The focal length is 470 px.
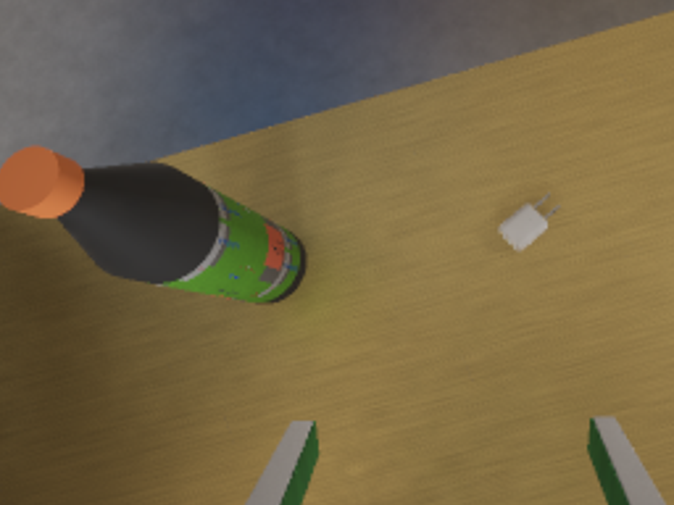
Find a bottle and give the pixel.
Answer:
(156, 224)

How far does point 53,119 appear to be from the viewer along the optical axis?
1.473m

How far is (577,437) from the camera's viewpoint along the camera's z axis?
33.0 centimetres

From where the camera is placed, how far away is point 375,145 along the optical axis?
437 millimetres

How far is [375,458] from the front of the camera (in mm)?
383

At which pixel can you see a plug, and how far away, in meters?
(525,224), 0.359 meters

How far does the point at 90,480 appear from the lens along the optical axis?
464mm

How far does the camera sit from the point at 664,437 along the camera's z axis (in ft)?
1.010

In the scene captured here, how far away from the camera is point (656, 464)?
30.7 cm

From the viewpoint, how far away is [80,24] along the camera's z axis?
1523mm
